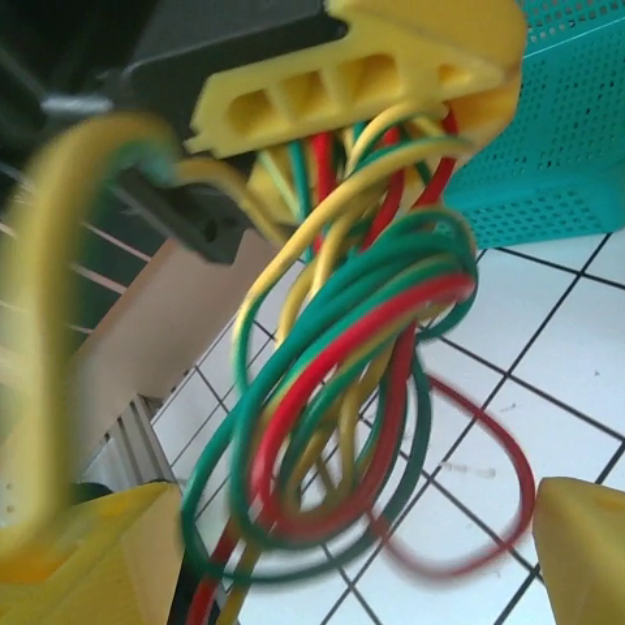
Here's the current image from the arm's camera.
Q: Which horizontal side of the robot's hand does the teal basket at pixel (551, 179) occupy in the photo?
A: right
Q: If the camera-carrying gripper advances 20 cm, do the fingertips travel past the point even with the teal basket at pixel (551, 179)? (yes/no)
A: No
